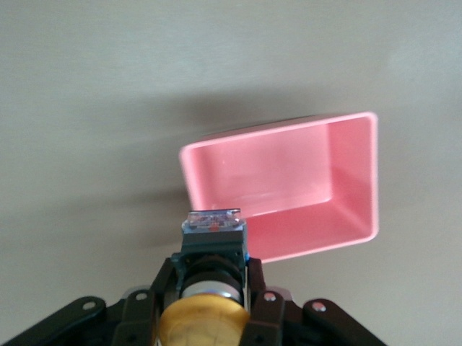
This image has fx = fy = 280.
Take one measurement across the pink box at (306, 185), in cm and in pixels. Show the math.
True size ≈ 15.4 cm
Edge pixels: (192, 207), (376, 172)
Apparent size = √((376 - 192)² + (207 - 172)²) = 187 px
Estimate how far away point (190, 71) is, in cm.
25.3
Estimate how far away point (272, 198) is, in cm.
29.6
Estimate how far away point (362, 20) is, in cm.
25.6
